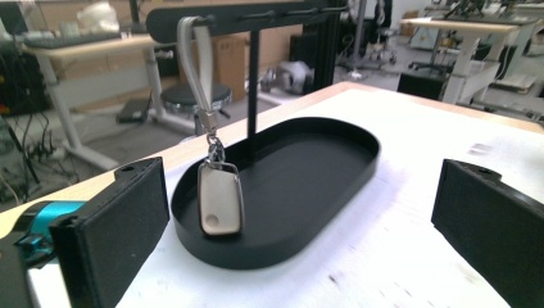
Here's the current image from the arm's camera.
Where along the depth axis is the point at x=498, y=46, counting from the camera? ~2.06 meters
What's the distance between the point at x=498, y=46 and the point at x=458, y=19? ~0.60 meters
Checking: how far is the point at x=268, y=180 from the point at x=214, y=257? ~0.14 meters
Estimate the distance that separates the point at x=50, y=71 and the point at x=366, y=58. ~3.57 meters
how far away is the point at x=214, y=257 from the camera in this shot ~0.23 meters
